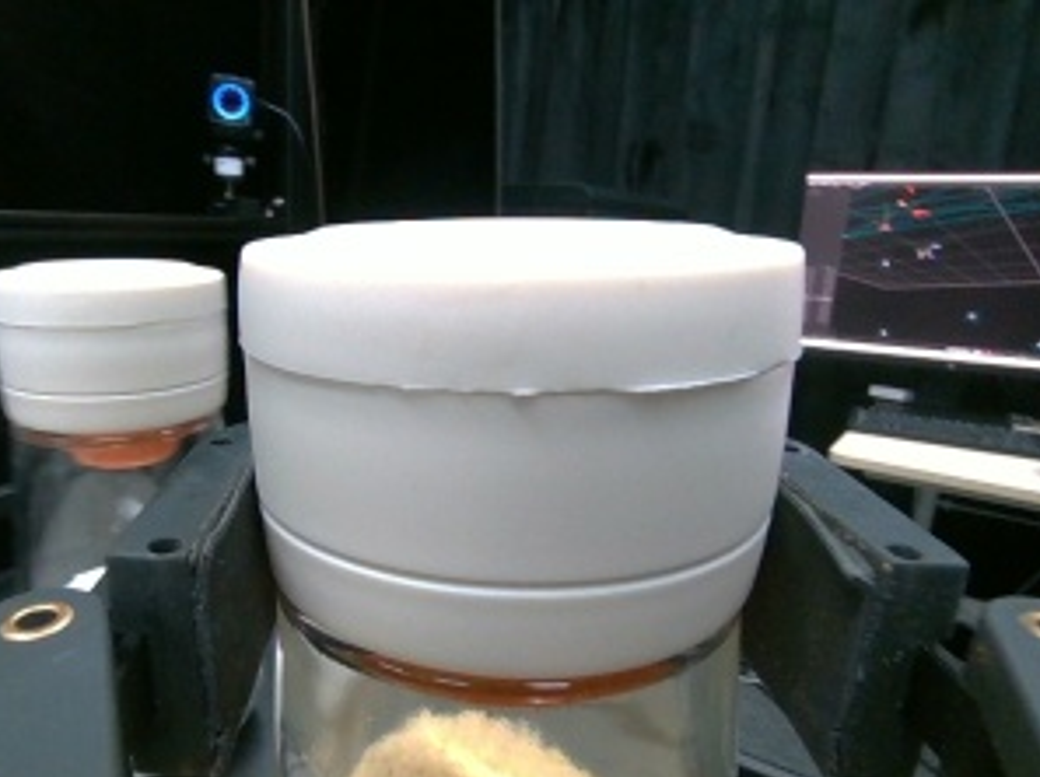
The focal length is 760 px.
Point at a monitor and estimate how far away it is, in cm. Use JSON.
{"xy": [985, 271], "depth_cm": 140.3}
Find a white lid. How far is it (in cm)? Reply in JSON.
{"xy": [477, 306], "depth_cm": 5.5}
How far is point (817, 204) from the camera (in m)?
1.559
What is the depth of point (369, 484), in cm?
6.2
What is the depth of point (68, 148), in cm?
101.5
